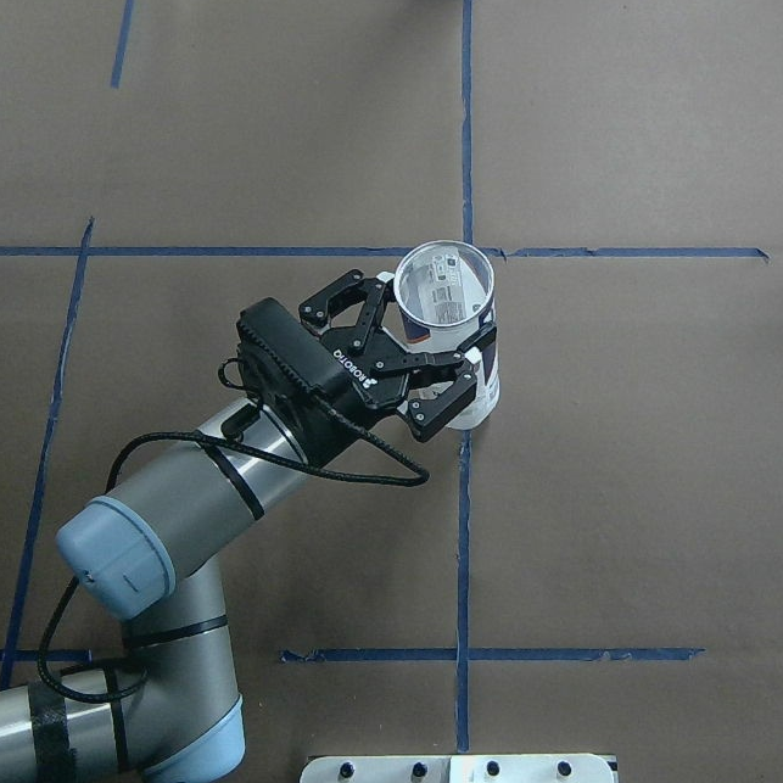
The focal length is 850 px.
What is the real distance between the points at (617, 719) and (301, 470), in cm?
37.2
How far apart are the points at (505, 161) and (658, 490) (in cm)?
39.2
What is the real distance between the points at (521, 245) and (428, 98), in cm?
21.7
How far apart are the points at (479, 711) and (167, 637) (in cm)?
27.8
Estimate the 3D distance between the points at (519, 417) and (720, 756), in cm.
34.5
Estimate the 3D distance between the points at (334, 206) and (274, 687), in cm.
48.4
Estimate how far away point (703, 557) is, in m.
0.79
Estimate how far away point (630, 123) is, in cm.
95.5
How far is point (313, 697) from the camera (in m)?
0.74
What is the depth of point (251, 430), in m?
0.56
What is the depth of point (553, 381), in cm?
85.0
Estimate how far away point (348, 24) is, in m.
1.00
